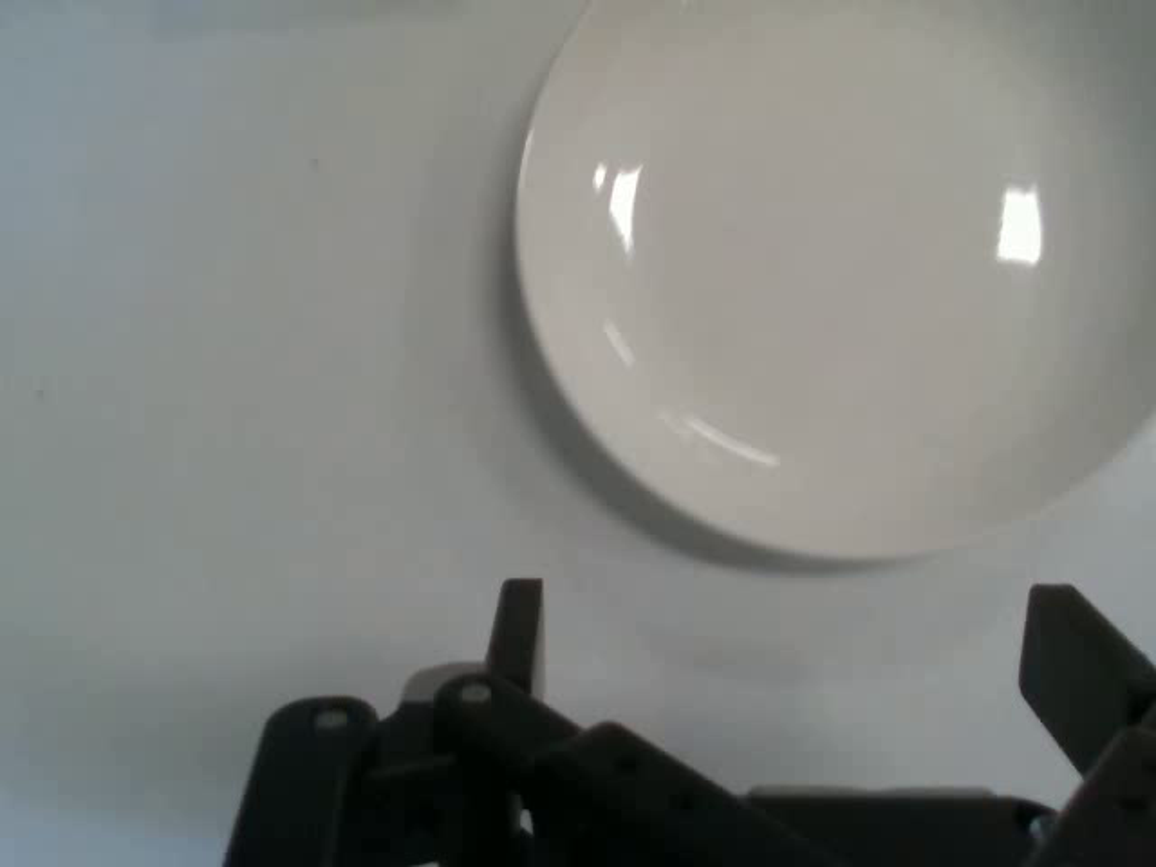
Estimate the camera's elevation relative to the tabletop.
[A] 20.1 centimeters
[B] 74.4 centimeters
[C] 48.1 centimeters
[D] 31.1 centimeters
D
